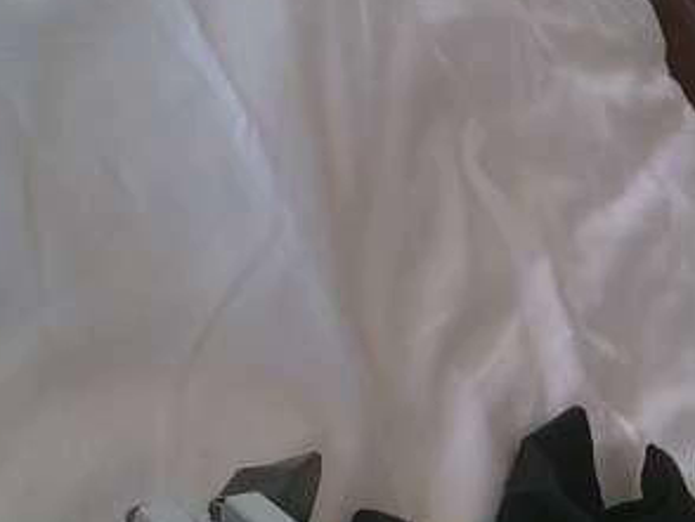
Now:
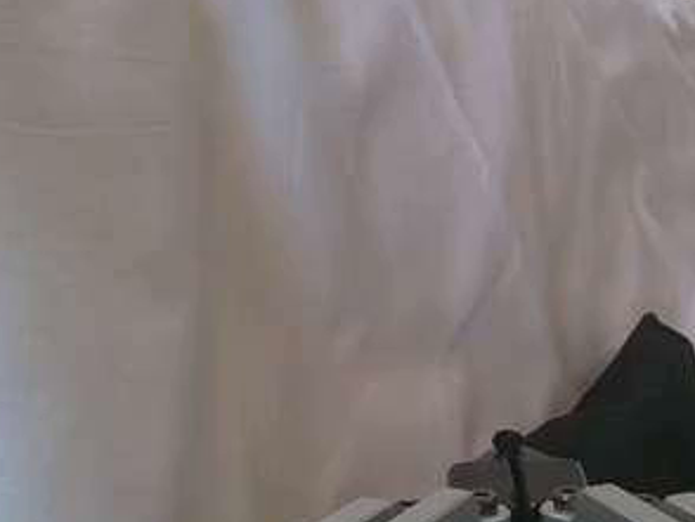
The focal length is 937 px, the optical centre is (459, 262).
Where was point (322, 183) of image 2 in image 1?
out of view
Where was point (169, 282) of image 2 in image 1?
out of view
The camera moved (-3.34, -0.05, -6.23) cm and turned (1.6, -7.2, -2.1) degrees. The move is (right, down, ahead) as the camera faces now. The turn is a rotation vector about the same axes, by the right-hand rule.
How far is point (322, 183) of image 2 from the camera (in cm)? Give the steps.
In image 1: out of view, so can't triangulate
Depth ≈ 24.6 cm
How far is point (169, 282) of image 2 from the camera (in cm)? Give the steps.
In image 1: out of view, so can't triangulate
Depth ≈ 16.7 cm
